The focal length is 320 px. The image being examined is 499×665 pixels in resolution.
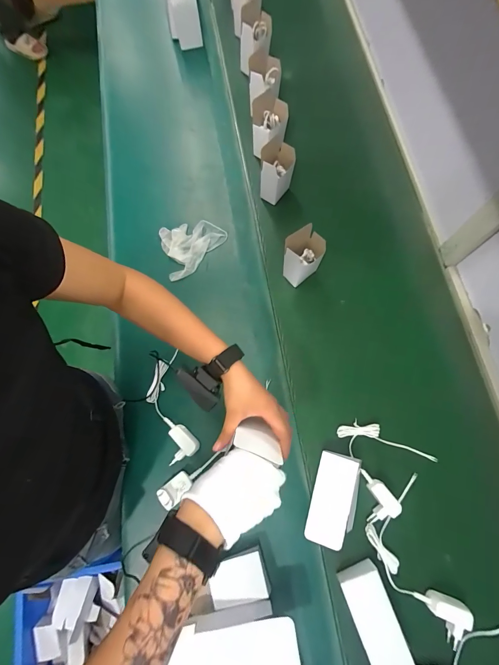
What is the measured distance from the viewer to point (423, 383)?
0.71 metres

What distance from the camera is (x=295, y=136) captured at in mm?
856

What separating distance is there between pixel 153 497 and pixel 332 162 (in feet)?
3.06

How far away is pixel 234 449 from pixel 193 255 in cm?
49.2

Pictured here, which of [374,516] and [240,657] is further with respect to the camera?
[374,516]

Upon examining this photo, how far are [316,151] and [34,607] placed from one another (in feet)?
4.95

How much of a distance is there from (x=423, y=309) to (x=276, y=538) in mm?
581

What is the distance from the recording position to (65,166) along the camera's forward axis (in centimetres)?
202.9

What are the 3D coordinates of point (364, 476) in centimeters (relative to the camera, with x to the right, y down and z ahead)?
(21.3, 26.7, 58.4)

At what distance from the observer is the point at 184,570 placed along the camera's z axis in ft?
0.90

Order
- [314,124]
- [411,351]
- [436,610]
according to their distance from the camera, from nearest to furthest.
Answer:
[436,610] → [411,351] → [314,124]

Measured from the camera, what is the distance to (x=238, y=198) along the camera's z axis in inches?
29.84

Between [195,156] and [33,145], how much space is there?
5.967 feet

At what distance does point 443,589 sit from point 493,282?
0.57 metres

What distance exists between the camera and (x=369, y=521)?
0.56 metres

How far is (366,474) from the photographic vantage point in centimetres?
57.8

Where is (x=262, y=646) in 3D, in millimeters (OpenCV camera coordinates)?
(19, 446, 448)

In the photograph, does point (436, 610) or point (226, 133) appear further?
point (226, 133)

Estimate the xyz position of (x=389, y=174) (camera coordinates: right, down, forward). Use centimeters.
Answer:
(37.9, -42.8, 85.3)

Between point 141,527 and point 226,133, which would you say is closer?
point 141,527

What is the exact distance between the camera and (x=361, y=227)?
100.1cm

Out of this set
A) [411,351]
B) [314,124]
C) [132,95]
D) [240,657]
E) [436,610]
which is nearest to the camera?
[240,657]

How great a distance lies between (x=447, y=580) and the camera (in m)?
0.55
